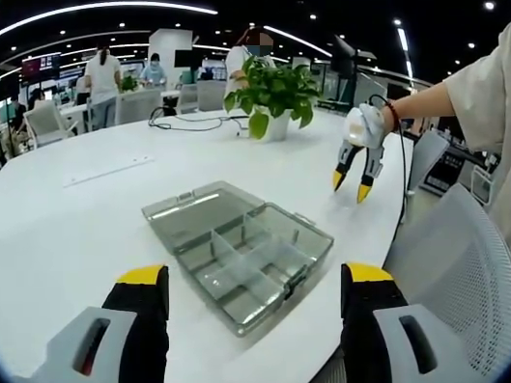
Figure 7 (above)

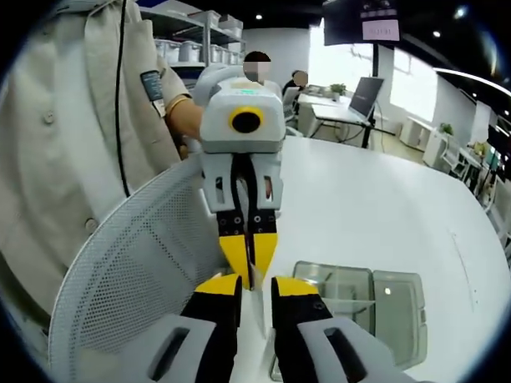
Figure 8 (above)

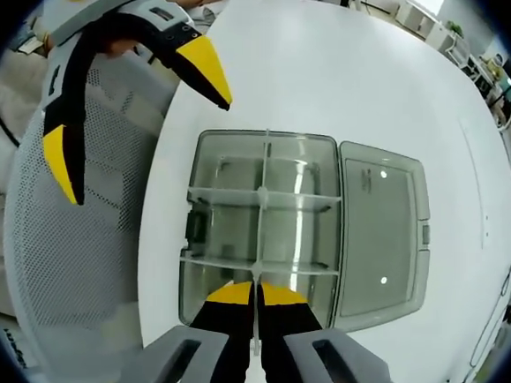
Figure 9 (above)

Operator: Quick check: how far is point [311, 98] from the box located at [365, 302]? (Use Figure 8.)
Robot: 2.636m
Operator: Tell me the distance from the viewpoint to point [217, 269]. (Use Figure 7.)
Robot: 0.239m
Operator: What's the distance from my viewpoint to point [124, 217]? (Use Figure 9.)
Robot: 0.194m
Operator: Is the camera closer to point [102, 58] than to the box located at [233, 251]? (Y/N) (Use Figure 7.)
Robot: N
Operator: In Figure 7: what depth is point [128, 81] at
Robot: 2.308m
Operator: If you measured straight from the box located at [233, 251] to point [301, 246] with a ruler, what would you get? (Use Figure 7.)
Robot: 0.112m
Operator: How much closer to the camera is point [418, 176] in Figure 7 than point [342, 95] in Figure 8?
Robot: 1.624m
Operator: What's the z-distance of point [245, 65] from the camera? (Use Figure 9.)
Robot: 0.231m
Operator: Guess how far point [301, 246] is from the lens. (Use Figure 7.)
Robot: 0.274m
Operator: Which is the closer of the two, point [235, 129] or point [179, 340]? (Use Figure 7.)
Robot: point [179, 340]
